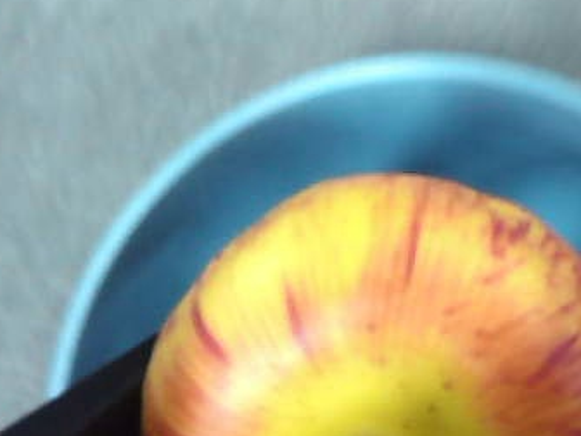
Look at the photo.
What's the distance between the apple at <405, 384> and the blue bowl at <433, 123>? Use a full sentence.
The 3D distance between the apple at <405, 384> and the blue bowl at <433, 123> comes to 7.8 cm.

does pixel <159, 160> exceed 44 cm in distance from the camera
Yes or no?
No.

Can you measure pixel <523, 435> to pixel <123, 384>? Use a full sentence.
The real-world distance between pixel <523, 435> and pixel <123, 384> is approximately 5.3 cm.

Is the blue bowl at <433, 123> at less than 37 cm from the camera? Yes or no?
Yes.

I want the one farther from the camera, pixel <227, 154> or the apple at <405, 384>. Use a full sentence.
Depth comparison of pixel <227, 154> and the apple at <405, 384>: the farther is pixel <227, 154>.

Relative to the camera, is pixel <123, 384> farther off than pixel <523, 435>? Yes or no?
Yes.

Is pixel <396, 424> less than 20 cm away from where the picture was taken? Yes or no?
Yes.

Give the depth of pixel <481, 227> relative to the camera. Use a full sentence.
The camera is separated from pixel <481, 227> by 8.7 cm.

